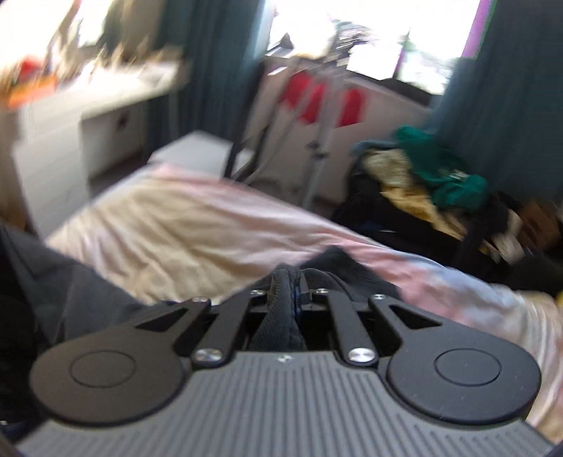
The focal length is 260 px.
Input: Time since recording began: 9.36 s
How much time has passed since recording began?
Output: 9.36 seconds have passed since recording began.
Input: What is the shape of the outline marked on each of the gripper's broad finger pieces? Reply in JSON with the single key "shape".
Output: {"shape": "oval"}
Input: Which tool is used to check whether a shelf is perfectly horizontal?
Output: A spirit level
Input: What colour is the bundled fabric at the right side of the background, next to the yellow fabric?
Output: Dark green
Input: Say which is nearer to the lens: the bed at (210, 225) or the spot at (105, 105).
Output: bed
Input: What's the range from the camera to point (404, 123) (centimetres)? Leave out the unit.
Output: 144.6
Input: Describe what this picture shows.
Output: A black two-fingered gripper is holding up a piece of dark fabric over a bed with a pale pink and cream cover, in a blurry room with more fabric and furniture in the background.
